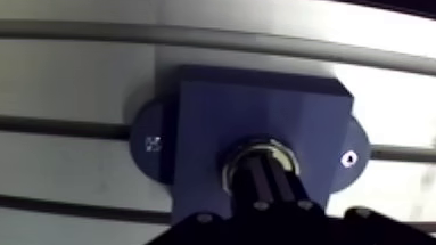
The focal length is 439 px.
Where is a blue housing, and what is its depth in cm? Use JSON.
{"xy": [257, 108], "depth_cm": 18.0}
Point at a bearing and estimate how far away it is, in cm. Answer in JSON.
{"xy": [280, 152], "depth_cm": 18.3}
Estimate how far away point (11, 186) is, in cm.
23.0
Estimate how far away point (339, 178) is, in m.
0.210
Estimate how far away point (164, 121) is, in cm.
20.0
